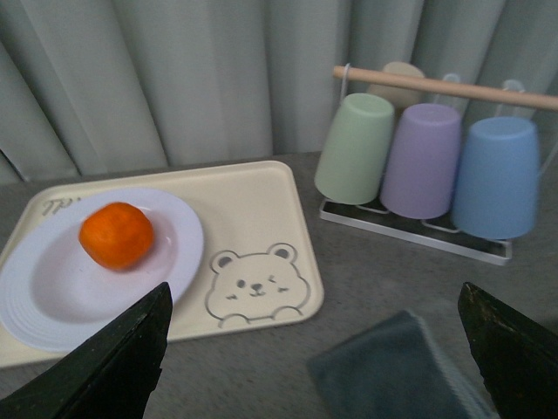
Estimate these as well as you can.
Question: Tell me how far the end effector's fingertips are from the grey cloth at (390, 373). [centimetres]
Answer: The gap from the gripper tips to the grey cloth is around 26.0 centimetres.

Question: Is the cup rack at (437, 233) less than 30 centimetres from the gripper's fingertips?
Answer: No

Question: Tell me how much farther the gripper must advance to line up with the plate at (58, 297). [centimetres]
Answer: The forward offset of the plate from the gripper's fingertips along the gripper's pointing direction is 21.4 centimetres.

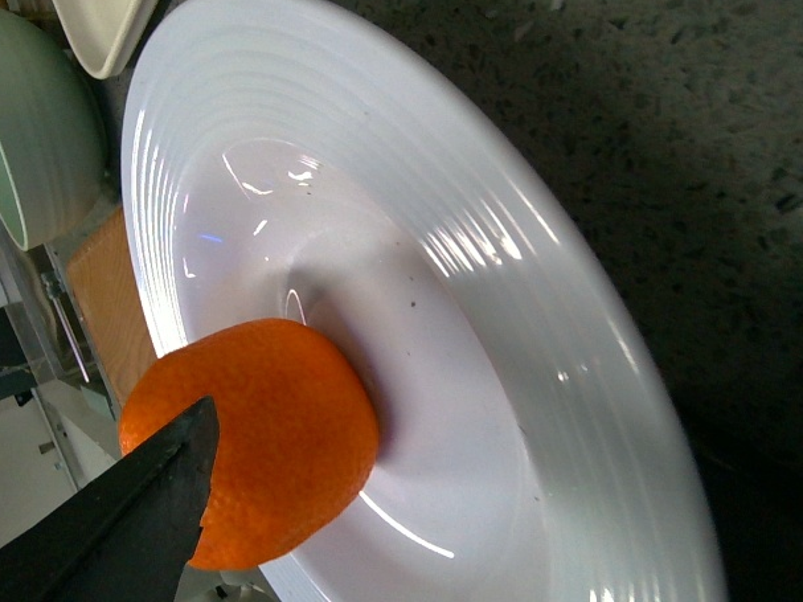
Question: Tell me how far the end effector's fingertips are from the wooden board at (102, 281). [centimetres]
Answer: The gap from the gripper tips to the wooden board at (102, 281) is around 39.4 centimetres.

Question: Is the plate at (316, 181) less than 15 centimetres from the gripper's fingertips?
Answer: Yes

